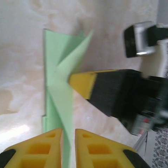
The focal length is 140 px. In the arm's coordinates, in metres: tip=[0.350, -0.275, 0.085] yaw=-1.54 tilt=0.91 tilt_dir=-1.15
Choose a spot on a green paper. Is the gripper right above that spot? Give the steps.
Green paper: at (58, 94)
Spot straight below the gripper: (16, 112)
Offset right in the picture ≈ 0.057 m
Offset up in the picture ≈ 0.008 m
Picture right, in the arm's axes = (cos(yaw), sin(yaw)) = (cos(-1.54), sin(-1.54)) = (0.031, -1.000)
Picture up, in the arm's axes = (-sin(yaw), cos(yaw)) = (1.000, 0.031)
Move = offset right × picture right + offset up × picture up = 0.057 × (0.031, -1.000) + 0.008 × (1.000, 0.031) = (0.010, -0.057) m
Goal = tip + move = (0.350, -0.275) + (0.010, -0.057) = (0.360, -0.332) m
Distance to move = √(0.010² + (-0.057)²) = 0.058 m
Lined up (within 0.02 m)? 0.058 ≥ 0.02, so no
